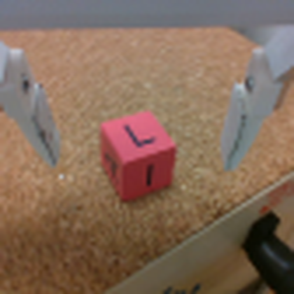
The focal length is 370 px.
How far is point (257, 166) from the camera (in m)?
0.249
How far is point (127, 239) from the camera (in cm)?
20.5
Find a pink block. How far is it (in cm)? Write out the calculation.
Position in the image: (141, 155)
Edge pixels: (138, 113), (138, 194)
Size in pixels = 194 - 113 = 81 px
True size ~ 4.8 cm
Distance from the camera = focal length * true size / size in pixels = 370 * 4.8 / 81 = 21.9 cm
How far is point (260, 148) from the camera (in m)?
0.260
